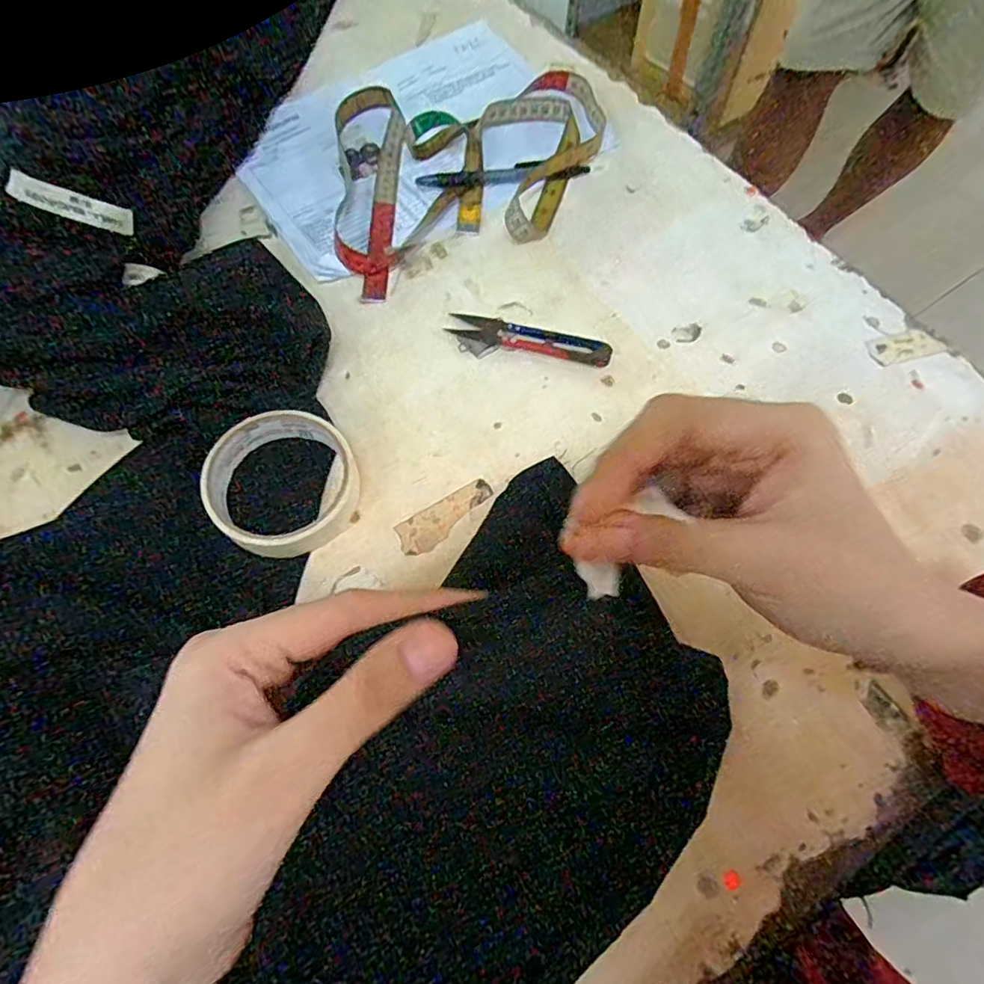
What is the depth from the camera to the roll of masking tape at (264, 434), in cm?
34.8
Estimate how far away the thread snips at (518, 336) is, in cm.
40.9
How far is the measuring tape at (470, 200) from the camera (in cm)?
46.9
